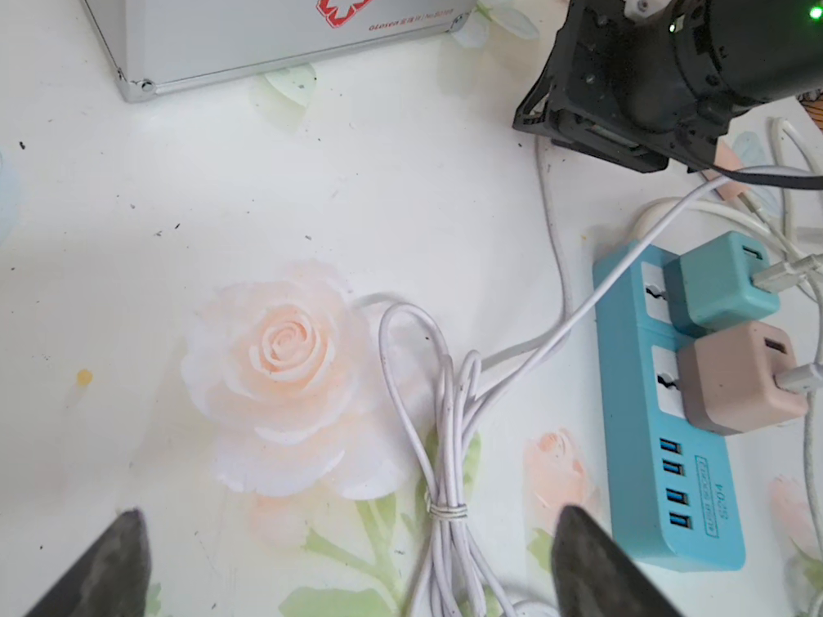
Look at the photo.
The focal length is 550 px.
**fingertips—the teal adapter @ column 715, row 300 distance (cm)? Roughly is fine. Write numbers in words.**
twenty-seven centimetres

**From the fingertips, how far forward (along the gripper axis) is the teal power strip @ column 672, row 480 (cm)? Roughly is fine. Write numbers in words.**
twelve centimetres

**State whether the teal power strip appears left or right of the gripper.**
right

